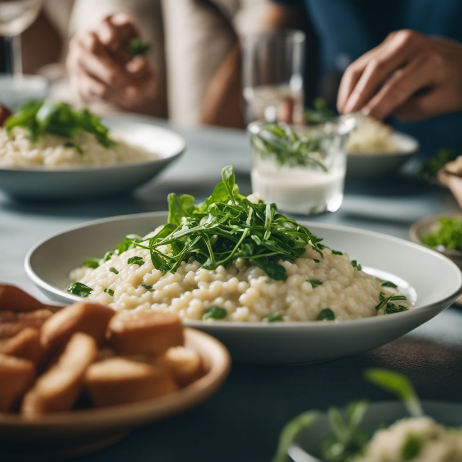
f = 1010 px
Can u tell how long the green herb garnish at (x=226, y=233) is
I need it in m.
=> I'd guess 0.116 meters.
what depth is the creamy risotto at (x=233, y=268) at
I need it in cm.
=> 58.7 centimeters from the camera.
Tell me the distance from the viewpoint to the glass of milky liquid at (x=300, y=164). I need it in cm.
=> Estimated at 86.1 centimeters.
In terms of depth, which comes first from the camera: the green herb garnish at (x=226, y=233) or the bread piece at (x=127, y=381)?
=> Looks like the bread piece.
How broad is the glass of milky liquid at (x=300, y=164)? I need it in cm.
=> 8.0 centimeters, roughly.
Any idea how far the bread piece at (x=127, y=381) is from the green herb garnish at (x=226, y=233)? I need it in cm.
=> 14.5 centimeters
